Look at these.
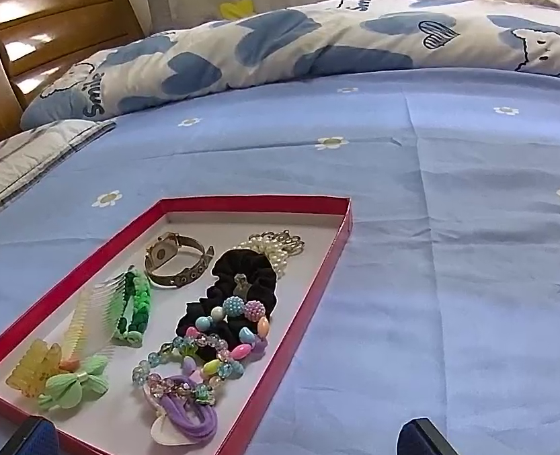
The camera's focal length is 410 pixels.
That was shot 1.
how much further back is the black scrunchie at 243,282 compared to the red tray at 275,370 86 millimeters farther.
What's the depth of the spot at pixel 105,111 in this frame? About 991 millimeters from the camera.
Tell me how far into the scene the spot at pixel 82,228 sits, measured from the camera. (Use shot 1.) Approximately 482 millimeters.
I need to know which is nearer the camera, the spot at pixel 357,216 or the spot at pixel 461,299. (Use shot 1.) The spot at pixel 461,299, it seems.
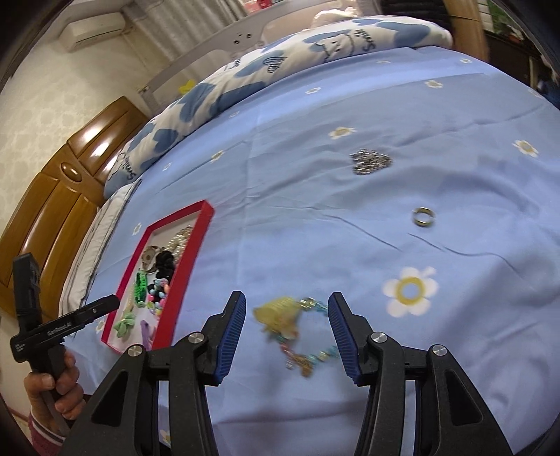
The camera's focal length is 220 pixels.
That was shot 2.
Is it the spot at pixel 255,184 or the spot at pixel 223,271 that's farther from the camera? The spot at pixel 255,184 is the farther one.
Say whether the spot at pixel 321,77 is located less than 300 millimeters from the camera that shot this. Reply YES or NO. NO.
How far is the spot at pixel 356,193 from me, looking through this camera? Roughly 248 millimeters from the viewpoint.
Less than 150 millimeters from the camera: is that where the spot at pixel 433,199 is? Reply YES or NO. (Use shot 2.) NO.
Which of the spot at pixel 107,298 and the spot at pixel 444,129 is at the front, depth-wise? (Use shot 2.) The spot at pixel 107,298 is closer to the camera.
